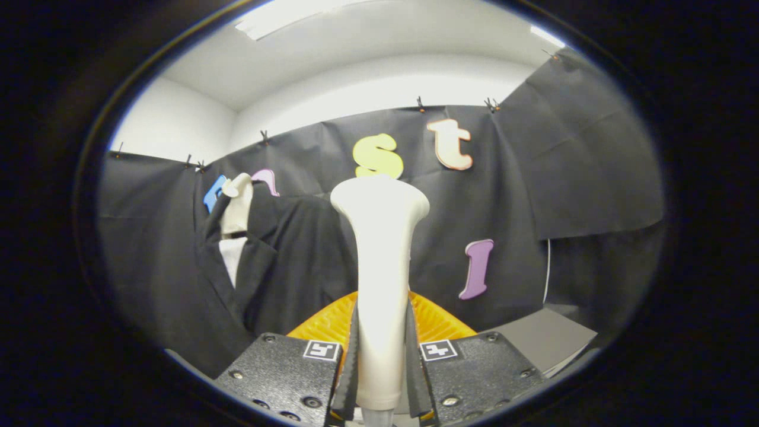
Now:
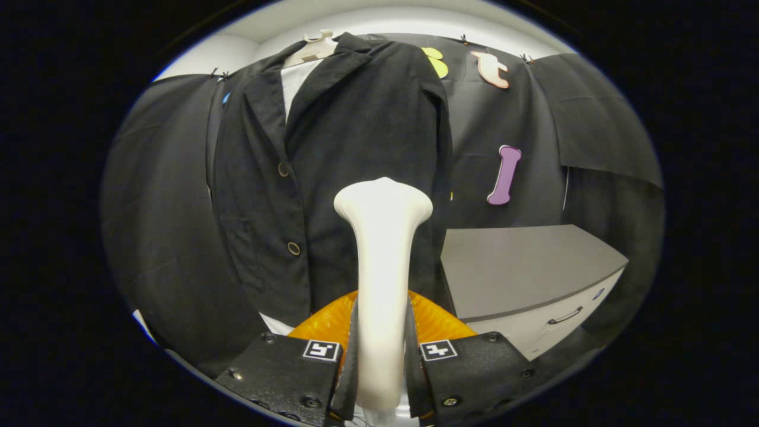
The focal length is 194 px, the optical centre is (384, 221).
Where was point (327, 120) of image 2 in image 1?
[259, 313]
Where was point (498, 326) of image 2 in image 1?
out of view
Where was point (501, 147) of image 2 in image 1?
[468, 246]
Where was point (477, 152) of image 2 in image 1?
[442, 260]
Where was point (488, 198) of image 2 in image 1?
[461, 295]
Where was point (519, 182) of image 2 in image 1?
[494, 270]
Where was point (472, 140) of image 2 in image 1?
[435, 245]
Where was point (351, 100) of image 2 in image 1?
[269, 298]
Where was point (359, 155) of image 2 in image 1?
hidden
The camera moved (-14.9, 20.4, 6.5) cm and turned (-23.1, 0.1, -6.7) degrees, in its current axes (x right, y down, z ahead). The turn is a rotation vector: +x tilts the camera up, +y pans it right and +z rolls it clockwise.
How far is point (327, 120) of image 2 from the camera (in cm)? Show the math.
Same point in image 1: (259, 313)
Lens distortion: too large to triangulate
Depth by eye ~ 22.3 cm
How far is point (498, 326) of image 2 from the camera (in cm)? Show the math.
Same point in image 1: out of view, so can't triangulate
Depth by eye ~ 19.9 cm
